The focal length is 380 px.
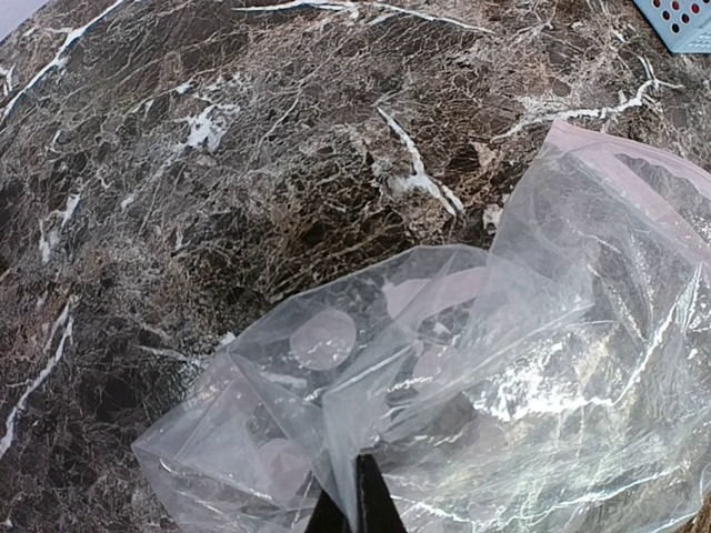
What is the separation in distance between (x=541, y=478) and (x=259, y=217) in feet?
0.633

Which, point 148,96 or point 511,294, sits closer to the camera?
point 511,294

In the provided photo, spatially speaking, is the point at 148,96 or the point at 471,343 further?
the point at 148,96

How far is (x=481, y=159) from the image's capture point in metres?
0.189

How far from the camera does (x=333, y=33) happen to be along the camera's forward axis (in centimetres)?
19.9

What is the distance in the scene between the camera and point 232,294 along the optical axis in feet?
0.569

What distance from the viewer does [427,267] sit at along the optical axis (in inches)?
6.96

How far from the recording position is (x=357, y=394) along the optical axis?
0.499 ft

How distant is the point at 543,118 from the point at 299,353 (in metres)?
0.191

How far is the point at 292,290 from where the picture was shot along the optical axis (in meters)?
0.175

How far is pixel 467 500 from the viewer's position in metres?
0.152

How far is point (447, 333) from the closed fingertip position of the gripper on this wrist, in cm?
8.6

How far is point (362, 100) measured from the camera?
0.630ft

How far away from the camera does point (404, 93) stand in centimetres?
19.4

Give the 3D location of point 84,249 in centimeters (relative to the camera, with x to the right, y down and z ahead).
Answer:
(-14.2, -1.0, 17.4)

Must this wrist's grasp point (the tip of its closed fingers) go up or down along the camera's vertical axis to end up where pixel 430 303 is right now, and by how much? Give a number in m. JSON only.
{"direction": "up", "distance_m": 0.038}

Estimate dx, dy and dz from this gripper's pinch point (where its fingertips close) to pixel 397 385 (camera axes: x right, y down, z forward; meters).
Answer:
(0.019, -0.005, 0.061)

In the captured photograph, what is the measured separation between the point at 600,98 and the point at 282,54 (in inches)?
8.27

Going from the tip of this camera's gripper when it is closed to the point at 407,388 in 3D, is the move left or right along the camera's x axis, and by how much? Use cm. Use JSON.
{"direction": "right", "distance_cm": 2.3}

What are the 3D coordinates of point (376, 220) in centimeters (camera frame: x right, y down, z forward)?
(1.4, -2.3, 18.1)

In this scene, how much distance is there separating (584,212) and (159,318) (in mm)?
226

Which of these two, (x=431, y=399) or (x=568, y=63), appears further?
(x=568, y=63)

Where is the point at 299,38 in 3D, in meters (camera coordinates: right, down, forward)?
(-0.028, -0.137, 0.198)

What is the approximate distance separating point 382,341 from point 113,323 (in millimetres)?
135

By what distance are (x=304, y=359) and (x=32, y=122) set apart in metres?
0.242
